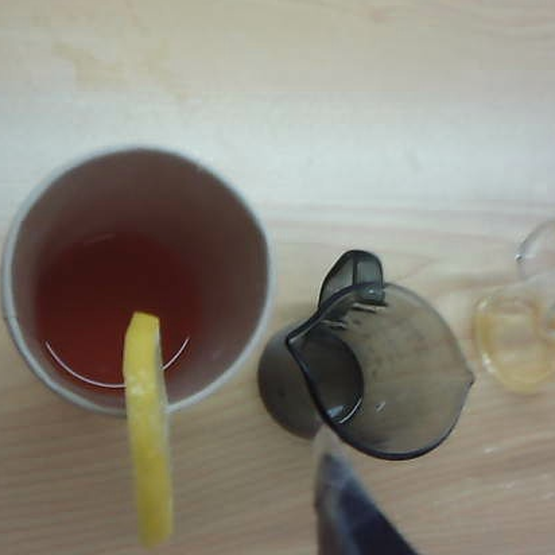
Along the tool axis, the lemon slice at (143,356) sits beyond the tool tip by 3.8 centimetres.
